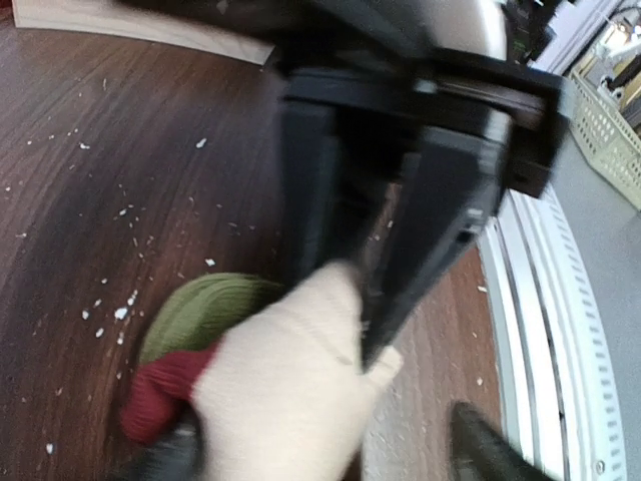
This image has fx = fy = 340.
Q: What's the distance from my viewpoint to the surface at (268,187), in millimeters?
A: 172 millimeters, roughly.
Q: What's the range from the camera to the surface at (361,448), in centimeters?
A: Its depth is about 11.7 centimeters.
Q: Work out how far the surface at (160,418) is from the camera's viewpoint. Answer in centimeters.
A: Looks like 7.8 centimeters.
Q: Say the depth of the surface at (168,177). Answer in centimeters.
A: 15.4 centimeters, roughly.
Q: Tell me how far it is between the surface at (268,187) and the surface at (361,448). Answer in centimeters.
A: Roughly 13.1 centimeters.
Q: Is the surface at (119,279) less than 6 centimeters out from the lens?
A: no
